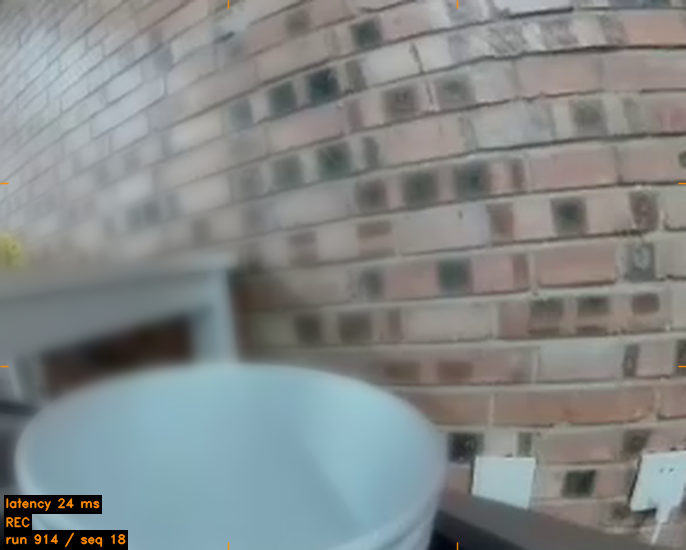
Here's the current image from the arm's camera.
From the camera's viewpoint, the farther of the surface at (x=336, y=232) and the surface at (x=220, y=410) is the surface at (x=336, y=232).
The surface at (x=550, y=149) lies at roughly 42.1 cm from the camera.
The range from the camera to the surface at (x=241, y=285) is 54.3 cm.
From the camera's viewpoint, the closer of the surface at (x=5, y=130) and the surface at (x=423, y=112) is the surface at (x=423, y=112).
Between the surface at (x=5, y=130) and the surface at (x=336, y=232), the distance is 107.9 cm.
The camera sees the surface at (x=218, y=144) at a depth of 53.5 cm.
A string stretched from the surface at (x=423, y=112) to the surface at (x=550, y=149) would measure 16.3 cm.
